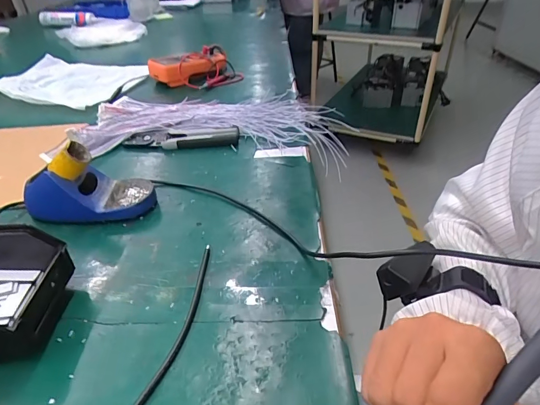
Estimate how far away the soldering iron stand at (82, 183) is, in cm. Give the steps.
Edges: (23, 192), (156, 192)
Physical span ≈ 17.2 cm
Span in the image = 156 - 23 = 133 px
Focal length ≈ 370 px
Depth = focal length · physical span / span in the image = 370 · 17.2 / 133 = 47.8 cm
